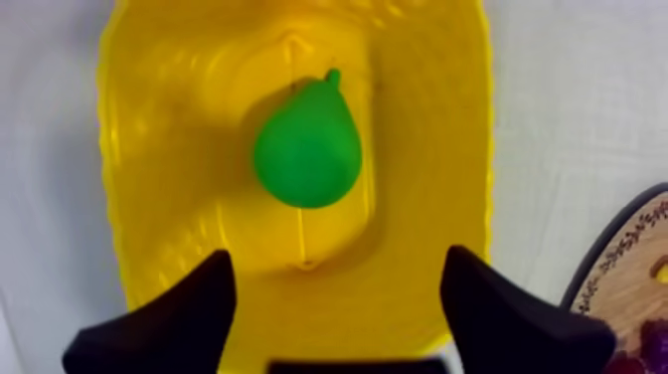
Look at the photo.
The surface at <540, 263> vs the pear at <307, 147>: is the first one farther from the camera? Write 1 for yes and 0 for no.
1
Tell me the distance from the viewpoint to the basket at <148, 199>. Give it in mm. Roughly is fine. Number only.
201
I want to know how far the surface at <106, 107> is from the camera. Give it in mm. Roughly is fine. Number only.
158
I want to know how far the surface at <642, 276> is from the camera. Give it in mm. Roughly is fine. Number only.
314
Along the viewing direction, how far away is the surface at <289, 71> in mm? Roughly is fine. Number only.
258
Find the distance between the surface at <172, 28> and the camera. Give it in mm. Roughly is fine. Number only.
188
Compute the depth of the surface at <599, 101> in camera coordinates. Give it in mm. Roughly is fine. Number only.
285
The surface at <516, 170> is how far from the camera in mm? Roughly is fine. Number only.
292
